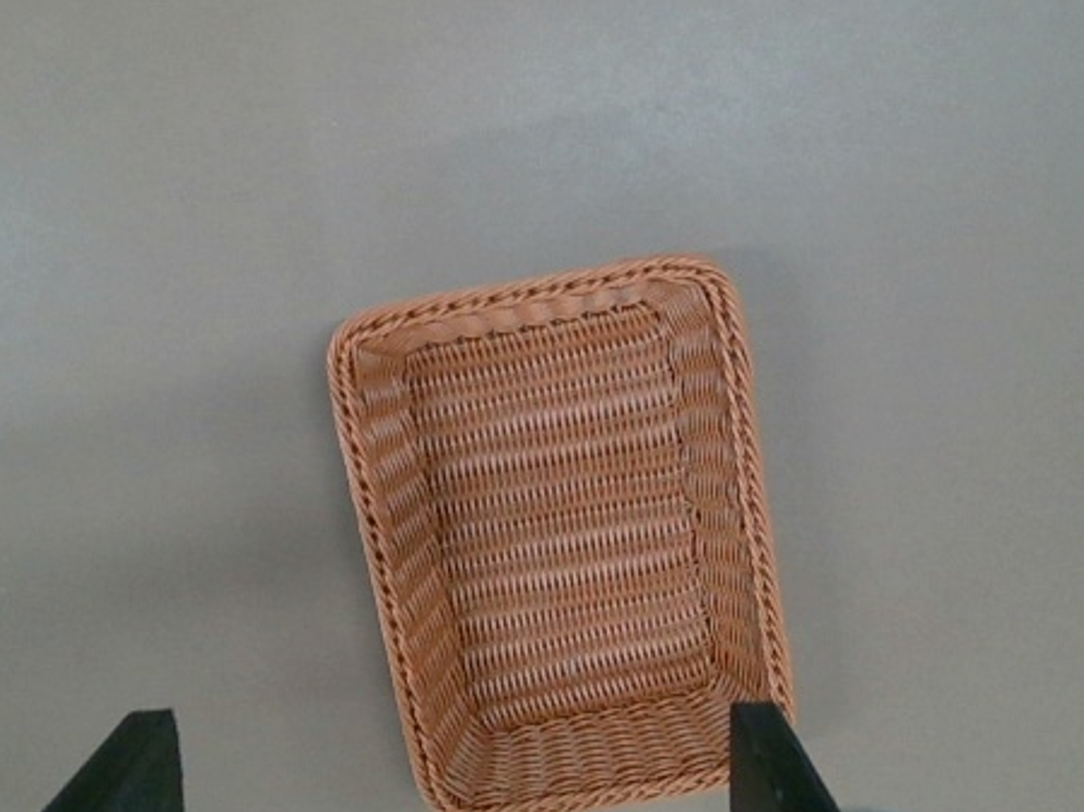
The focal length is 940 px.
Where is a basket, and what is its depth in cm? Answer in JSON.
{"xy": [548, 432], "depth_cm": 61.0}
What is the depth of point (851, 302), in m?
0.594
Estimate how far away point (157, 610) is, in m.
0.637
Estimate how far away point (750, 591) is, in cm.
57.4
